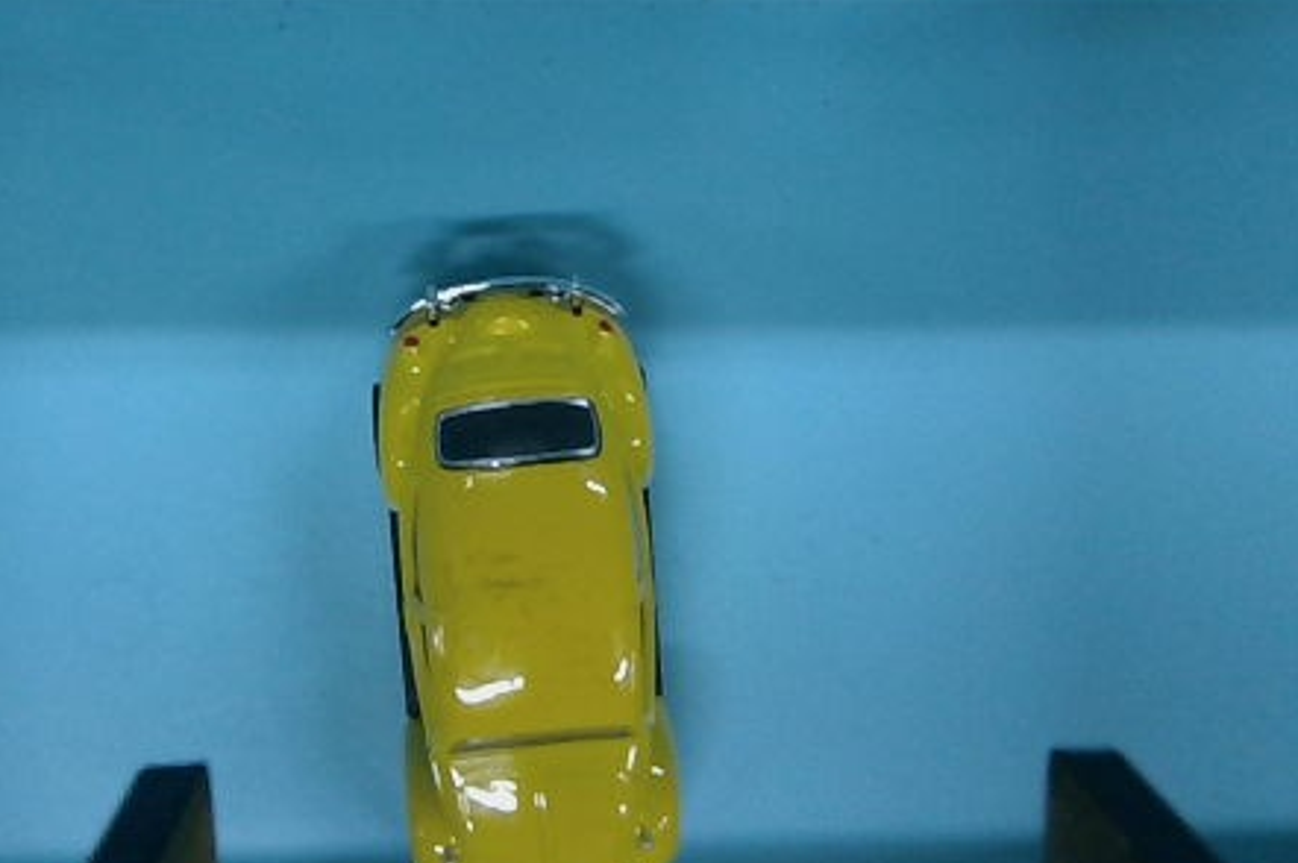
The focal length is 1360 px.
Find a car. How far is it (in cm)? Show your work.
Location: (518, 676)
Endpoints: (401, 602), (652, 580)
Size in pixels = √((652 − 401)² + (602 − 580)²) = 252 px
True size ≈ 4.0 cm
Distance = focal length × true size ÷ size in pixels = 1360 × 4.0 ÷ 252 = 21.6 cm
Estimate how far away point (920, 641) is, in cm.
24.7
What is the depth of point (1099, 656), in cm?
24.8
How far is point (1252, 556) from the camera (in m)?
0.248
